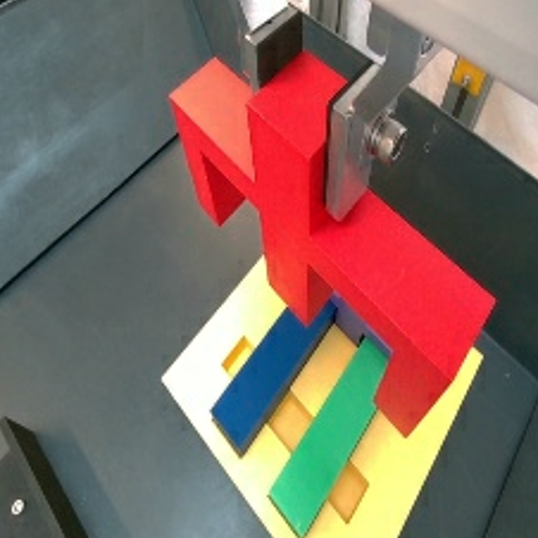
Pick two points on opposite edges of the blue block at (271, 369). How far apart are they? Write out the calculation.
Actual span ≈ 4.3 cm
Endpoints: (250, 355), (291, 383)
Span in the image = √((291 - 250)² + (383 - 355)²) = 50 px
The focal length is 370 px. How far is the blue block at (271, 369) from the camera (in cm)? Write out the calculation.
Distance = focal length × actual span / span in the image = 370 × 4.3 / 50 = 31.8 cm
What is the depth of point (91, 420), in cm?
39.9
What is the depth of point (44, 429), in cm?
39.4
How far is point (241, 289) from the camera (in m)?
0.406
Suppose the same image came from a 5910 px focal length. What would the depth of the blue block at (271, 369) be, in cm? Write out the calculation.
Distance = focal length × actual span / span in the image = 5910 × 4.3 / 50 = 508.3 cm
